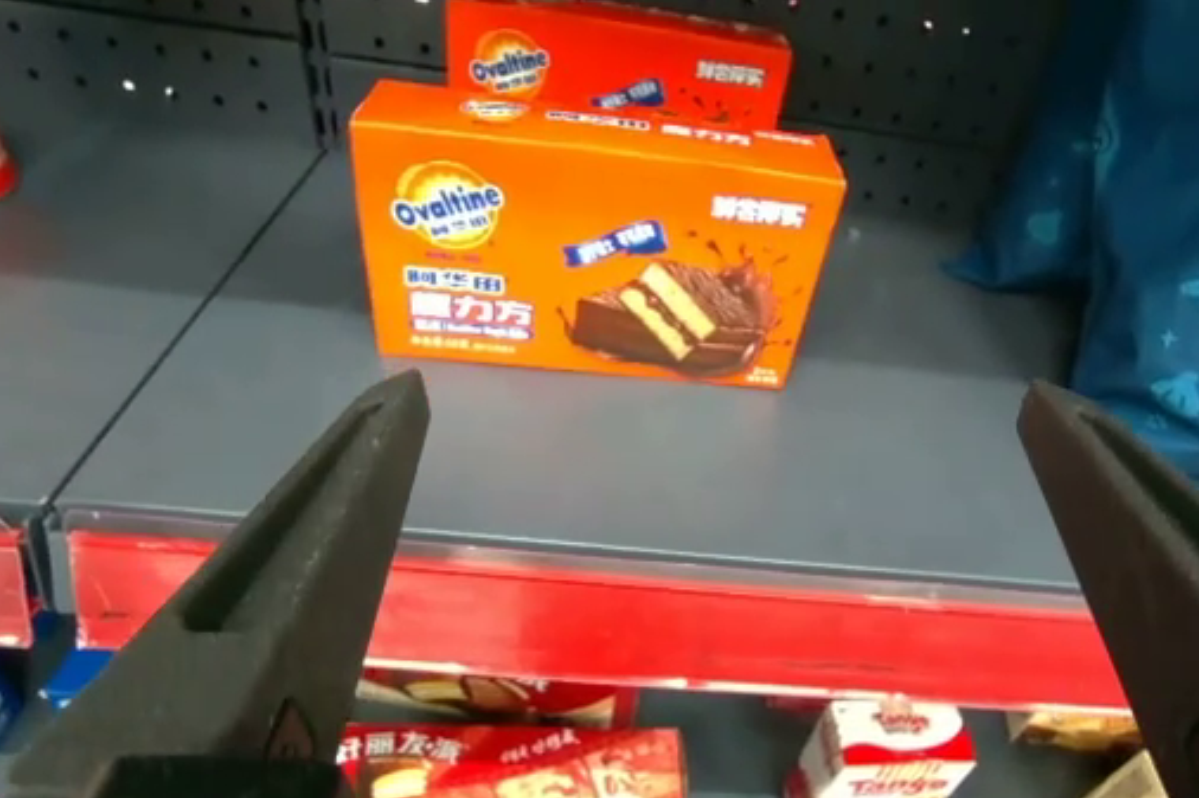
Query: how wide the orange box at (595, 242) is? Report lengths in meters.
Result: roughly 0.103 meters
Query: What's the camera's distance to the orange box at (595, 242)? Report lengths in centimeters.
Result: 29.2 centimeters or so.
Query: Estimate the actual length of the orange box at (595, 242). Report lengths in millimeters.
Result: close to 174 millimeters
